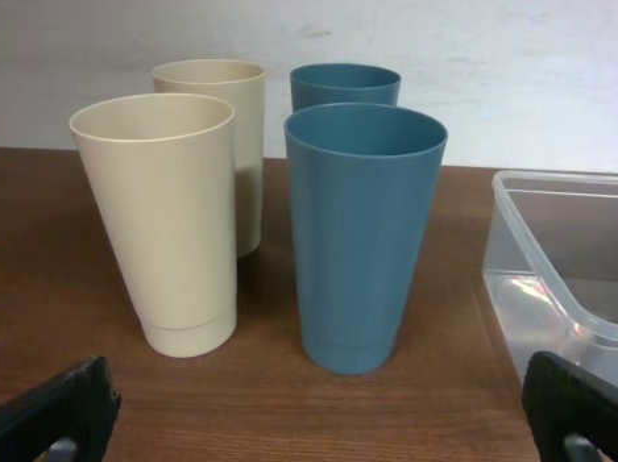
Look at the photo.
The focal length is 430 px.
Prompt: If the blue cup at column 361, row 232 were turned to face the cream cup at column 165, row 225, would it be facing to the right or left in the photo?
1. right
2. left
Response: 2

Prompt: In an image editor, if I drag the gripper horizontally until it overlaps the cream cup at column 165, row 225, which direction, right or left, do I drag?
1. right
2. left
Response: 2

